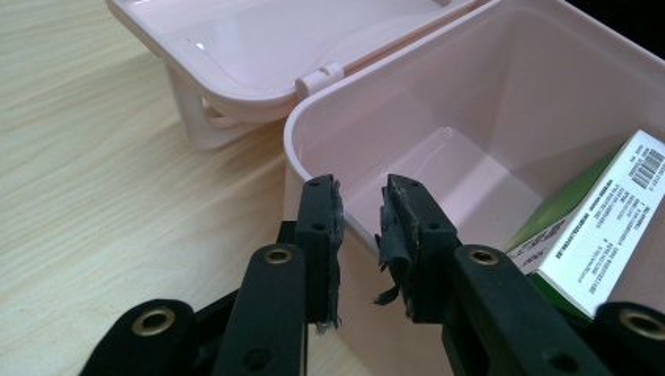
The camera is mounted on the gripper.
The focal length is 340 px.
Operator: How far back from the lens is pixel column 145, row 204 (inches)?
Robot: 9.0 inches.
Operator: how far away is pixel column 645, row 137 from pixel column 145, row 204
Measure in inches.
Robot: 12.7 inches.
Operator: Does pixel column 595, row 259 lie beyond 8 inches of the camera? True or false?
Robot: False.
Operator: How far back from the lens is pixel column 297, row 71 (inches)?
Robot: 7.2 inches.
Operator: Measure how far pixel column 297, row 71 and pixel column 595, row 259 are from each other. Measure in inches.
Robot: 6.7 inches.
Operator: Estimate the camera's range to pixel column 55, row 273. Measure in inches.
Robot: 7.8 inches.
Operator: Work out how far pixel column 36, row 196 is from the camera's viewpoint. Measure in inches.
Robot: 8.7 inches.
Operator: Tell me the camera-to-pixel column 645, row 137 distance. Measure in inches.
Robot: 8.1 inches.
